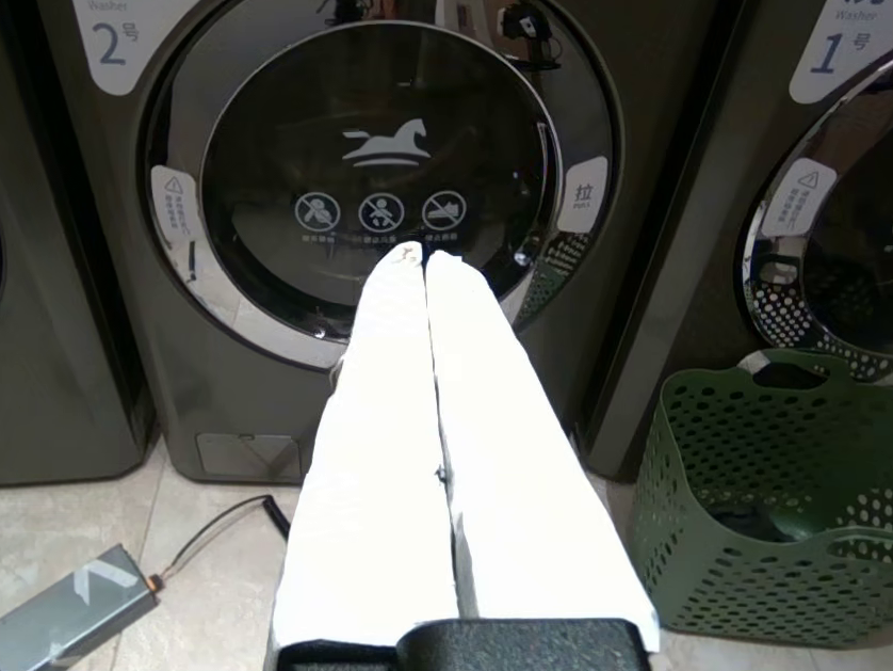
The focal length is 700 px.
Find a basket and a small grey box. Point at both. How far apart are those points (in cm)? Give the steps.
Basket: pixel (821, 507), depth ≈ 109.6 cm
Small grey box: pixel (53, 629), depth ≈ 96.3 cm
Gap in the image plane ≈ 116.0 cm
Depth gap = 109.6 - 96.3 = 13.3 cm
Total distance = √(gap in the image plane² + depth gap²) = √(116.0² + 13.3²) = 116.8 cm
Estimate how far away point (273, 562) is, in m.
1.084
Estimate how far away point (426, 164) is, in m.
0.785
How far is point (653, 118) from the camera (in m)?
0.758
